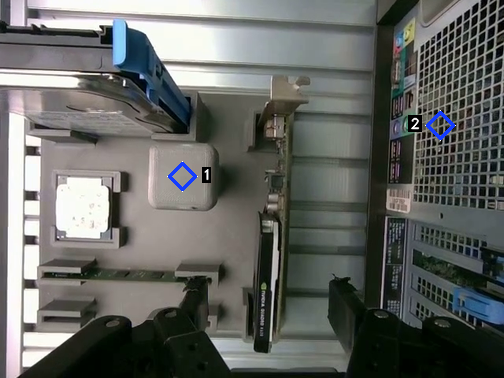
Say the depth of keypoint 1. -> About 13.0 centimetres
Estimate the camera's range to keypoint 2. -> About 19.5 centimetres
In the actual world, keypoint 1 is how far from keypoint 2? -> About 16.7 centimetres
